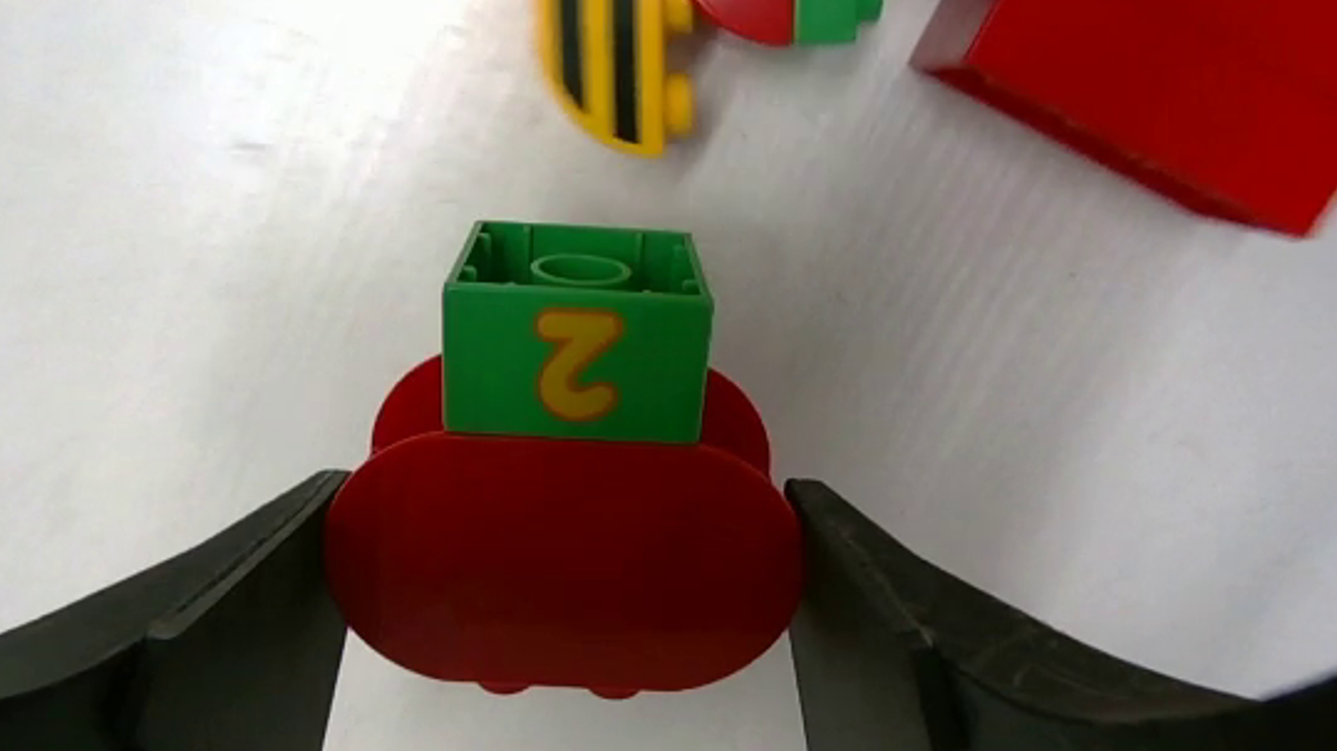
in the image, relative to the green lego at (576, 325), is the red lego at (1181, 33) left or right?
right

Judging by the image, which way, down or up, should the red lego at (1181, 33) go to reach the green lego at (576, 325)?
down

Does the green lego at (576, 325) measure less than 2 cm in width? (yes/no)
no

